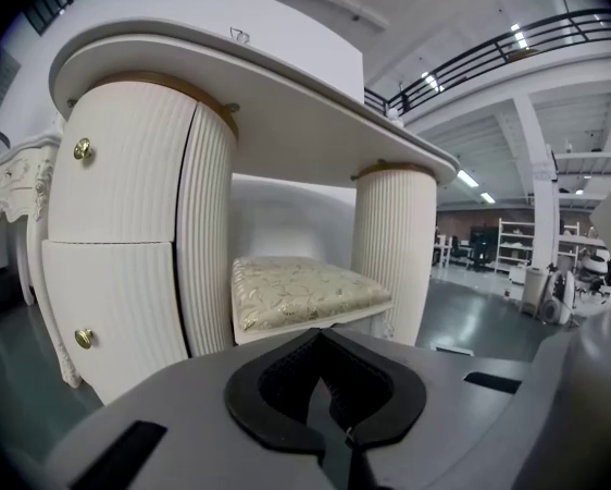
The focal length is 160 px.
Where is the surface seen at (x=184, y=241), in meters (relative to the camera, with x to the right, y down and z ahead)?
(-0.177, -0.006, 0.212)

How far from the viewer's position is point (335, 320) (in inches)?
7.90

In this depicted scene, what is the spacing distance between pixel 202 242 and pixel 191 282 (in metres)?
0.067

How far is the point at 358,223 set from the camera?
52.2 cm

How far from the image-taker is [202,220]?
0.244 m

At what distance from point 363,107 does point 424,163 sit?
26.4 centimetres

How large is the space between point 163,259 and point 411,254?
550mm

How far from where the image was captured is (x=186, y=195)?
0.680ft

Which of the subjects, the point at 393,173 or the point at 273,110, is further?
the point at 393,173

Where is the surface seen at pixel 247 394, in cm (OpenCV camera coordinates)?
(-2.2, 5.4, 4.5)

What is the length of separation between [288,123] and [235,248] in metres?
0.555

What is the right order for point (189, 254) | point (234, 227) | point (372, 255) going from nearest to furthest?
point (189, 254)
point (372, 255)
point (234, 227)

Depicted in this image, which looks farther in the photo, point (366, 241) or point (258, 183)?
point (258, 183)

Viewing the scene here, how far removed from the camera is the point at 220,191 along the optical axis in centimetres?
28.1

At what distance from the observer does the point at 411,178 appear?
395 mm

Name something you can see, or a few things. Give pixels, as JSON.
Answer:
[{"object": "tabletop", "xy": [237, 81]}, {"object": "stool", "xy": [307, 292]}]

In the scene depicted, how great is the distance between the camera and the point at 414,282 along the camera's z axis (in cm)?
43.0

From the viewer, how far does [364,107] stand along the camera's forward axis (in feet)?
0.780
